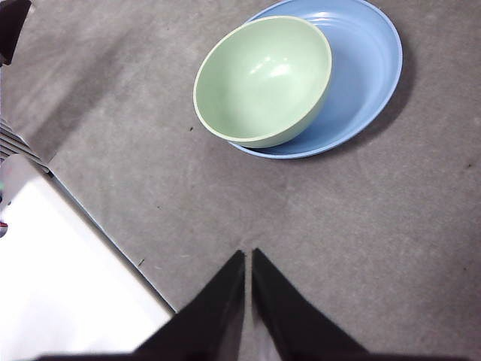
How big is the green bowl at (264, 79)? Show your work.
Real span ≈ 13.5 cm
Opposite edges: (237, 143), (288, 15)
Span in pixels = √((288 − 237)² + (143 − 15)²) = 138 px
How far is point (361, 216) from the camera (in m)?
0.292
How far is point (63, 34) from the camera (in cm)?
58.2
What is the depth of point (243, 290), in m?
0.108
